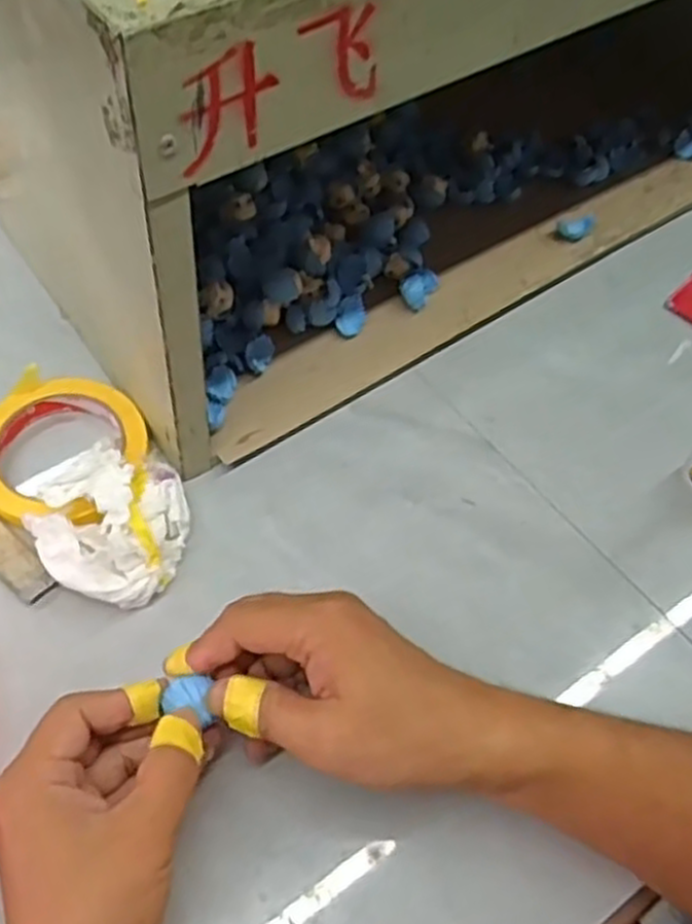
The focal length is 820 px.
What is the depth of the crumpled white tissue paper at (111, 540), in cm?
47.4
